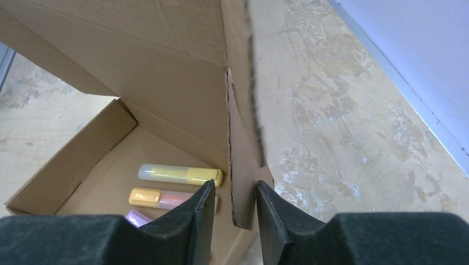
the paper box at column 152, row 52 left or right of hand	left
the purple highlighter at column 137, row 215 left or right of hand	left
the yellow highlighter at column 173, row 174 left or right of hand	left
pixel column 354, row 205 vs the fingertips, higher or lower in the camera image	lower
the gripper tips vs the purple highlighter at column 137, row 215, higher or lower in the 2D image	higher
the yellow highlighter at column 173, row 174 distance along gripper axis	10 centimetres
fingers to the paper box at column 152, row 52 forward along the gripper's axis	4 centimetres
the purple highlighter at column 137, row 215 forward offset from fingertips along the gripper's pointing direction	5 centimetres
